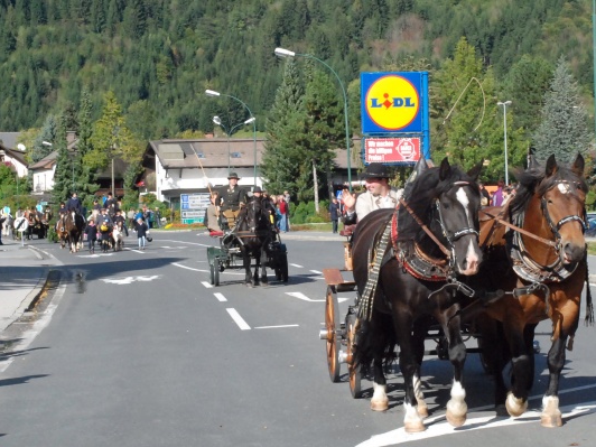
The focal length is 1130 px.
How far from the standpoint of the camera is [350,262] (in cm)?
1085

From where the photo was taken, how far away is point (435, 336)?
31.1 feet

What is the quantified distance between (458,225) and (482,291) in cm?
69

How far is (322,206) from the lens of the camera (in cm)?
7838

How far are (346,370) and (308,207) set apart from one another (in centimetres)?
6547

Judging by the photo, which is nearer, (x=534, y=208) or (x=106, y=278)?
(x=534, y=208)

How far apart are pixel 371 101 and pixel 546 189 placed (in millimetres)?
22149

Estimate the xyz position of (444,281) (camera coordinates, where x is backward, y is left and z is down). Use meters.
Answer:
(-7.95, -1.03, 0.41)

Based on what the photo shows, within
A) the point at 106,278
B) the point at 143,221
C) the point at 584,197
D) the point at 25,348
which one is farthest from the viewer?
the point at 143,221

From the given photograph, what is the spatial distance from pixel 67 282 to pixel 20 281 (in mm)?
1273

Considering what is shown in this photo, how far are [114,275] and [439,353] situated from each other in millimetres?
20449

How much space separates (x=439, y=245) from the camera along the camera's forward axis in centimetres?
790

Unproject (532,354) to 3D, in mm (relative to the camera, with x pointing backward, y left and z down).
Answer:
(-8336, -1732, 967)

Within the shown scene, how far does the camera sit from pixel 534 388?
980 centimetres

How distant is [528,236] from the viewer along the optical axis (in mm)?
8086

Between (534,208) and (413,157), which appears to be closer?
(534,208)

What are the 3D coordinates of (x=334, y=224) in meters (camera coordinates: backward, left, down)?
(-50.56, -1.63, 0.05)

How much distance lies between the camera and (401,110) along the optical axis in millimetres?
30359

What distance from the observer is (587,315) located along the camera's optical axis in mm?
8930

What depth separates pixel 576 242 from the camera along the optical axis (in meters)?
7.59

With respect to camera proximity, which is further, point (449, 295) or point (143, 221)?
point (143, 221)

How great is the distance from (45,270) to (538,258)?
24.3m

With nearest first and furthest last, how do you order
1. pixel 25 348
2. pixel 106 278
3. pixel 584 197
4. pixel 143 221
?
pixel 584 197
pixel 25 348
pixel 106 278
pixel 143 221
